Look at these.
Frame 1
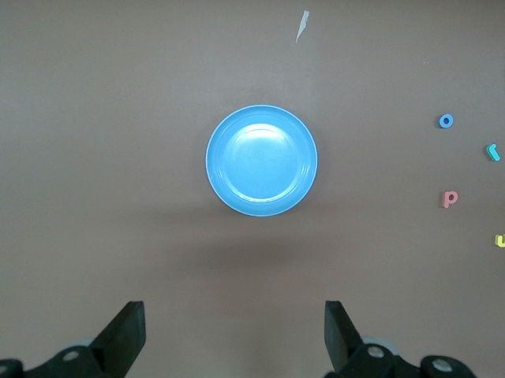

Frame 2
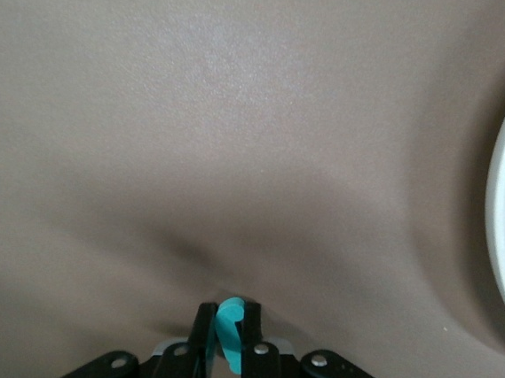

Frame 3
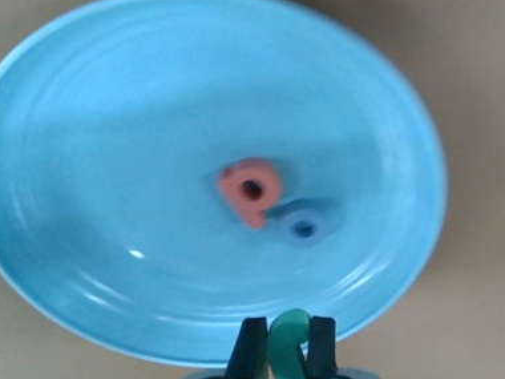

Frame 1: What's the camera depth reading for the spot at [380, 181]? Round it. 58 centimetres
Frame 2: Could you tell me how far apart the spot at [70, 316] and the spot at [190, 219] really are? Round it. 7 centimetres
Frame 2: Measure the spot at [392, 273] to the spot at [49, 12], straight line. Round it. 19 centimetres
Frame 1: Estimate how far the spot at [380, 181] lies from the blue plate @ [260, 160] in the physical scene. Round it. 23 centimetres
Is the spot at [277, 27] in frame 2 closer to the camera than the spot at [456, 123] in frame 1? yep
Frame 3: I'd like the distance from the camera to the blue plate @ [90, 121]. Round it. 23 centimetres
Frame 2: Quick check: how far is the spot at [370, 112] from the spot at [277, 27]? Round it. 5 centimetres
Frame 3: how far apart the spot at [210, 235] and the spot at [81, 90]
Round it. 9 centimetres
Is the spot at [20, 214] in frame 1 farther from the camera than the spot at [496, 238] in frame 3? yep
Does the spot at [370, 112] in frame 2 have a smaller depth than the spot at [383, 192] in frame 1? yep
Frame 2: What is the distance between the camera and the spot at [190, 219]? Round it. 16 centimetres
